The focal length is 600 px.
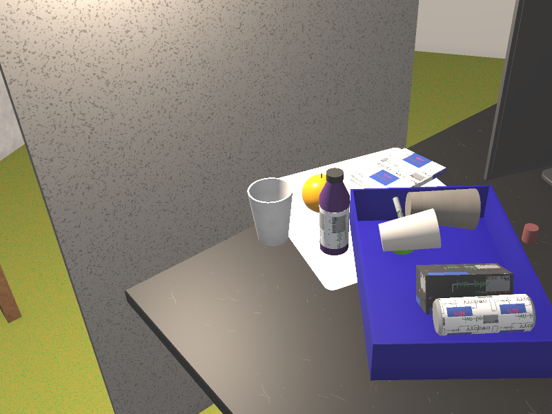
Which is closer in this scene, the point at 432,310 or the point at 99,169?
the point at 432,310

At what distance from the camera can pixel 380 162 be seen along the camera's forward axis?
130.7 centimetres

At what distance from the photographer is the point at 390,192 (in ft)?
3.648

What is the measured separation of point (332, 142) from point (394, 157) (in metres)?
0.405

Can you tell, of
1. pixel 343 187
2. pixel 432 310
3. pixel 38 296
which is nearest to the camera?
pixel 432 310

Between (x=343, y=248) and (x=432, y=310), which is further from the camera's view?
(x=343, y=248)

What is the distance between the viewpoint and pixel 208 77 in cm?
134.1

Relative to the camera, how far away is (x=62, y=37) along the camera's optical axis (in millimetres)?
1100

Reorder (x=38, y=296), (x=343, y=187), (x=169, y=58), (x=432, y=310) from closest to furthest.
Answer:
(x=432, y=310), (x=343, y=187), (x=169, y=58), (x=38, y=296)

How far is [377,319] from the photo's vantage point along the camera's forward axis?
939mm

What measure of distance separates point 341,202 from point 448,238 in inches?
9.11

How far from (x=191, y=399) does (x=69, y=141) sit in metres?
0.960

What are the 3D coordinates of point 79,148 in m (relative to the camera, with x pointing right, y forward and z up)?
(-0.403, 1.217, 0.121)

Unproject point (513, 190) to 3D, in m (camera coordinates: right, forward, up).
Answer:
(0.486, 1.218, 0.035)

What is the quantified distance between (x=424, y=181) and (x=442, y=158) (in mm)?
123

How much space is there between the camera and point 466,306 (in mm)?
845

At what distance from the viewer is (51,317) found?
2245 mm

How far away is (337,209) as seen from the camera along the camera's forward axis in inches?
40.04

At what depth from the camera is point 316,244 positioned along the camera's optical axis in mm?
1104

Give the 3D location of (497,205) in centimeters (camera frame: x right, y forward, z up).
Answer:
(39.3, 105.5, 0.3)

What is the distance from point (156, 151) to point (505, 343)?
849mm

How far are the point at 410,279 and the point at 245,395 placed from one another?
351 mm

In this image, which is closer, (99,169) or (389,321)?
(389,321)
